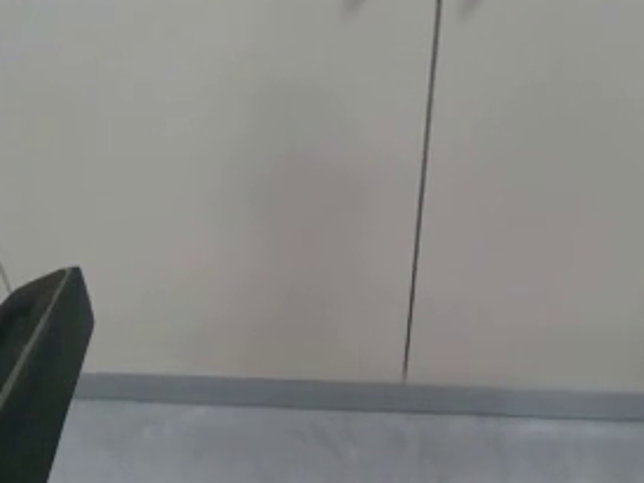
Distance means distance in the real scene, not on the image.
Measured point to point, point x=45, y=209 and point x=162, y=123 are sixteen centimetres apart.
Measured point to point, point x=378, y=83 and point x=90, y=52 are twenty-three centimetres apart.
Measured point to point, point x=581, y=1 and point x=392, y=273 are thirty centimetres apart.
The scene depth at point x=300, y=212 is seventy-two centimetres.
The camera sees point x=581, y=1 at a depth of fifty-eight centimetres.
The scene depth at point x=90, y=52 is sixty-two centimetres.
Depth-wise, of point x=45, y=209 and point x=378, y=83, the nearer is point x=378, y=83.
